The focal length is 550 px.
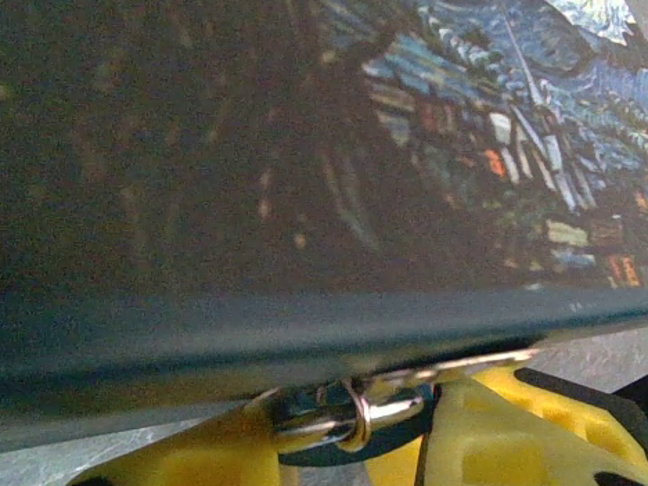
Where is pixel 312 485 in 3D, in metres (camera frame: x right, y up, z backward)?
(-0.004, -0.085, -0.196)

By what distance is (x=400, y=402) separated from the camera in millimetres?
76

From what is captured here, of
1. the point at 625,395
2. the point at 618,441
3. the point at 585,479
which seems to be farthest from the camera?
the point at 625,395

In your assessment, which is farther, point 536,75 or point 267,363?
point 536,75

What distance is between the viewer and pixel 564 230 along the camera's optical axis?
0.218 ft

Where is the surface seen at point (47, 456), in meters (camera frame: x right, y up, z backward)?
(-0.068, -0.052, -0.138)

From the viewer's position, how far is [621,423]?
14.0cm

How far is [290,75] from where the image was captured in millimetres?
53

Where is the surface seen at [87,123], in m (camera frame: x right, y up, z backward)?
(-0.018, 0.009, -0.042)

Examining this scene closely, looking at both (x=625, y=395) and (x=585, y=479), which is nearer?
(x=585, y=479)

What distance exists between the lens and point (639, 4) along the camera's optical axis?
339mm

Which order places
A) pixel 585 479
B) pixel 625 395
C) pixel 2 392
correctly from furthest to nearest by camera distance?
pixel 625 395
pixel 585 479
pixel 2 392

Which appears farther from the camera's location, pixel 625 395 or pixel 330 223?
pixel 625 395

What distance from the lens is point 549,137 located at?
2.86 inches

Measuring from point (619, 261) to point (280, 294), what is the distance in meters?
0.050

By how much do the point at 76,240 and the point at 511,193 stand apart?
0.155 ft

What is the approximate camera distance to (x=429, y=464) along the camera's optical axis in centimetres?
6.7

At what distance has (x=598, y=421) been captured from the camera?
13.7cm

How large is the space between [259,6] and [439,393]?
0.064 m

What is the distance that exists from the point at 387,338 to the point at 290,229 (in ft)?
0.043

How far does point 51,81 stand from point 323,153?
0.023 m

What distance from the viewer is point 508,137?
0.222 ft

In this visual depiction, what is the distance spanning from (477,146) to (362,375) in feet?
0.100
